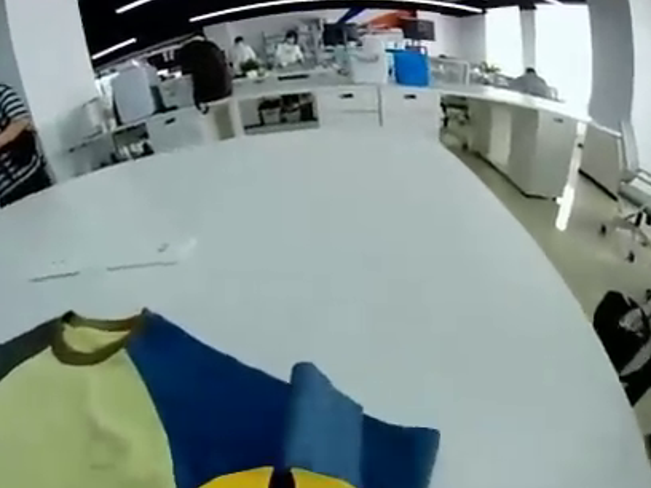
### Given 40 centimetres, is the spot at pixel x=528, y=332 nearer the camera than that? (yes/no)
yes

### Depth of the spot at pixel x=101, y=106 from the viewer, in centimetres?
~197.1 centimetres

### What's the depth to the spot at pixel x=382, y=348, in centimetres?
~25.7 centimetres

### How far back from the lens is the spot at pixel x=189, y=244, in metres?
~0.414 metres

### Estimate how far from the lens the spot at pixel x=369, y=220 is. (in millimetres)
~435 millimetres

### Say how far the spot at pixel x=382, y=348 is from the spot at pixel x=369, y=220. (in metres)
~0.210 metres

